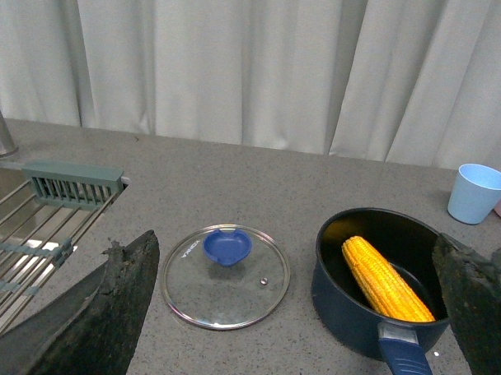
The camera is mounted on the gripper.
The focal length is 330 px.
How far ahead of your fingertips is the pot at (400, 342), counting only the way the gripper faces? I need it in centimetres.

About 10.2 cm.

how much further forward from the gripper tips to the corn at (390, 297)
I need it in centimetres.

About 16.3 cm.

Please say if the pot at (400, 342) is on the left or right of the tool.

Right.

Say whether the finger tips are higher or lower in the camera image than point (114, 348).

Higher.

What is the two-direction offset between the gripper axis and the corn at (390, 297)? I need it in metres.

Right: 0.127 m, down: 0.215 m.

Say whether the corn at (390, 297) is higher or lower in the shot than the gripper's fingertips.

Lower.

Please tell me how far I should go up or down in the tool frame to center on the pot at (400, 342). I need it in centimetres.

Down: 20.2 cm.

